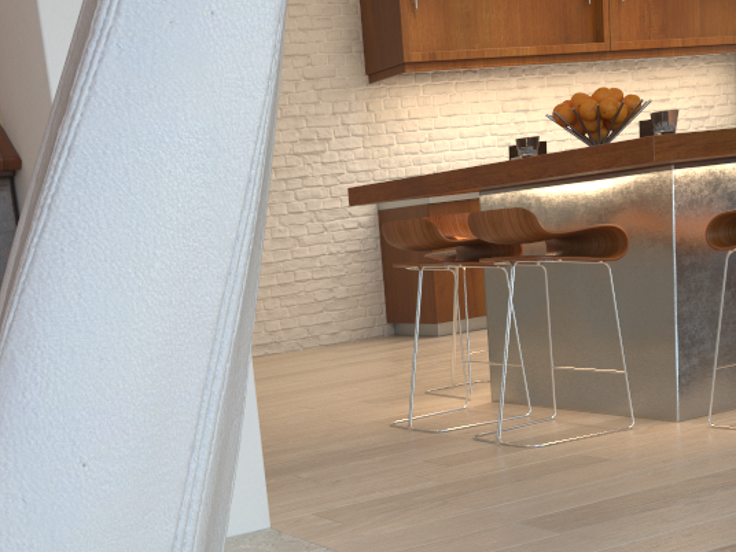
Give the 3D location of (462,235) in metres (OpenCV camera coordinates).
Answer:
(0.41, -0.16, 5.56)

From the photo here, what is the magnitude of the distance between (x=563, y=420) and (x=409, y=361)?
2.42 meters

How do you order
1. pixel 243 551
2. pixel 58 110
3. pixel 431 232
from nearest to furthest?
pixel 58 110
pixel 243 551
pixel 431 232

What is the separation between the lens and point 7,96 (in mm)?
3225

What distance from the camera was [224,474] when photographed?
0.73 metres

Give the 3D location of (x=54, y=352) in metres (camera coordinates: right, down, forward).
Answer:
(-0.17, 0.04, 0.65)

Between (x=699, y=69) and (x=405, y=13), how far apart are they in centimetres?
299

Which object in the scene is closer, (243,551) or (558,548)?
(558,548)

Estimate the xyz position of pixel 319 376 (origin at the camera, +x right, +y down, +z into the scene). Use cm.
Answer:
(-26, 54, 654)

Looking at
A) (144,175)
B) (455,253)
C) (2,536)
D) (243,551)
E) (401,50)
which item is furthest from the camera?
(401,50)

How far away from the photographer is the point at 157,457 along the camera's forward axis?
2.20ft

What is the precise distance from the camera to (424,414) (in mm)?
4912

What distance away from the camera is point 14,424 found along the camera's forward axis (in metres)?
0.63

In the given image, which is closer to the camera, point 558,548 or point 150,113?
point 150,113

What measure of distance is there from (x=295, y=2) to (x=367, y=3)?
481 millimetres

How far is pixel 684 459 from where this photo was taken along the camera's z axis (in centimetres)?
360

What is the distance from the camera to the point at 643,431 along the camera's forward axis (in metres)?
4.09

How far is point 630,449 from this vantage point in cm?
381

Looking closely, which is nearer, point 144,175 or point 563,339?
point 144,175

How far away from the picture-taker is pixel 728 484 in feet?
10.6

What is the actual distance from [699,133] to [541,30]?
200 inches

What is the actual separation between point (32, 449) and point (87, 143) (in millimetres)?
171

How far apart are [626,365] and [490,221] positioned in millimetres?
769
